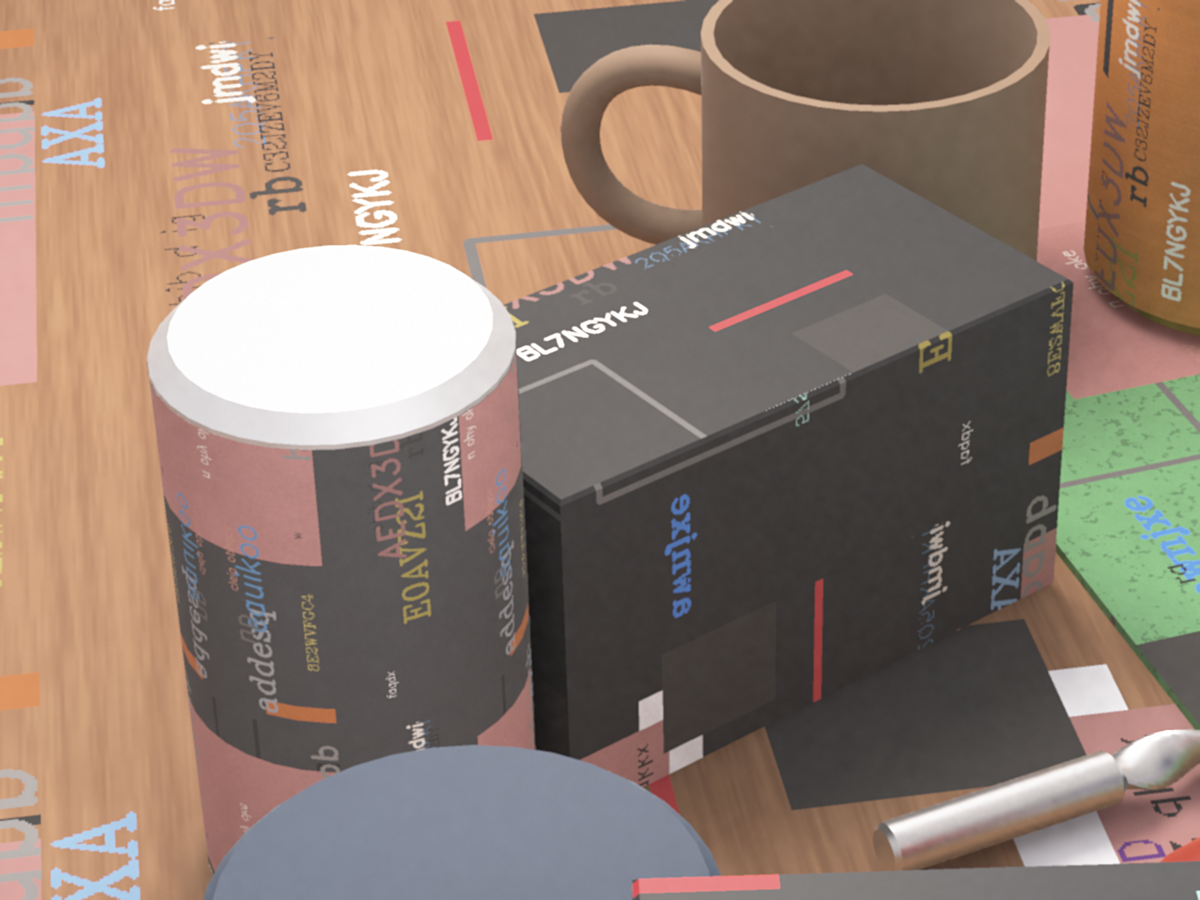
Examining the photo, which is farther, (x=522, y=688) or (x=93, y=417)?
(x=93, y=417)

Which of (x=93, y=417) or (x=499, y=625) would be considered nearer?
(x=499, y=625)

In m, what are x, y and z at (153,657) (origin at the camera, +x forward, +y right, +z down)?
(0.679, -0.097, 0.045)

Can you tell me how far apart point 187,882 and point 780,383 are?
153 millimetres

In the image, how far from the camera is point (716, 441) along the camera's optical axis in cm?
60.4

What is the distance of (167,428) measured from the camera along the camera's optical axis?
548 millimetres

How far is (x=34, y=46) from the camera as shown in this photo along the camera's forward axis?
0.94 meters

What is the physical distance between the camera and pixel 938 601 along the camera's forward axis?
669mm

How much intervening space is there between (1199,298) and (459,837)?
37.6 centimetres

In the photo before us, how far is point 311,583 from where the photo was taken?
54.7cm

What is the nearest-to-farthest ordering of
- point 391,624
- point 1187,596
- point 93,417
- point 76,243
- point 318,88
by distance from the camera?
point 391,624 → point 1187,596 → point 93,417 → point 76,243 → point 318,88

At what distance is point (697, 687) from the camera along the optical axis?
0.63 m

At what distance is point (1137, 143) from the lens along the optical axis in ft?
2.47

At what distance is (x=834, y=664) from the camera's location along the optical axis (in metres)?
0.66

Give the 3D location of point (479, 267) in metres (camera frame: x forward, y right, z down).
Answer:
(0.818, -0.032, -0.048)

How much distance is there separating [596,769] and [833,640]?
0.21 metres

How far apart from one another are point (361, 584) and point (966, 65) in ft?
0.98
